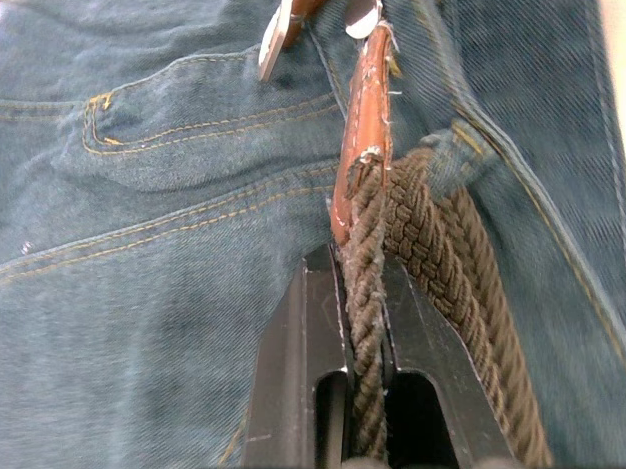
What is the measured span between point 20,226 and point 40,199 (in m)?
0.016

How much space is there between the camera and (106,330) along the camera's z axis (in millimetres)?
146

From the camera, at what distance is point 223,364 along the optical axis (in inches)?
4.75

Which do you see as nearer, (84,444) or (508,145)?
(508,145)

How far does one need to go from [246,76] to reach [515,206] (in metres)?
0.106

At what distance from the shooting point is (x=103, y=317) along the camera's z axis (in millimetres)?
148

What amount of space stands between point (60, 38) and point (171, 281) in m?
0.172

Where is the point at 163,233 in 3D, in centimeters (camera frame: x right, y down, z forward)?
(-5.5, 0.0, 14.6)

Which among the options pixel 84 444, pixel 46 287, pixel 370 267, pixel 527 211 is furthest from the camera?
pixel 46 287

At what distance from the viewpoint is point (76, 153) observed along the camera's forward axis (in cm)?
17.9

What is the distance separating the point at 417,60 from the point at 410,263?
5.7 centimetres

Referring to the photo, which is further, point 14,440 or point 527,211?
point 14,440

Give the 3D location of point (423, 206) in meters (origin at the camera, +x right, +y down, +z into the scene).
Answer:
(0.024, -0.006, 0.086)

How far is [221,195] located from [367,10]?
73 millimetres

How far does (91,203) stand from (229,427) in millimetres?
112

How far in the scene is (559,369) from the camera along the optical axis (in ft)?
0.290

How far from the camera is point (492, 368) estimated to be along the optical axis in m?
0.080

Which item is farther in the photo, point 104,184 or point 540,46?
point 104,184

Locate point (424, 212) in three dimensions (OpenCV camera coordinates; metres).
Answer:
(0.024, -0.005, 0.086)

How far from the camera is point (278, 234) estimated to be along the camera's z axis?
0.123m

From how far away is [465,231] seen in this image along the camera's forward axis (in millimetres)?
89

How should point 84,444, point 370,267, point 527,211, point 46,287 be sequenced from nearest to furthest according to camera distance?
point 370,267, point 527,211, point 84,444, point 46,287

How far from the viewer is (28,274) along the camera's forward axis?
172 millimetres
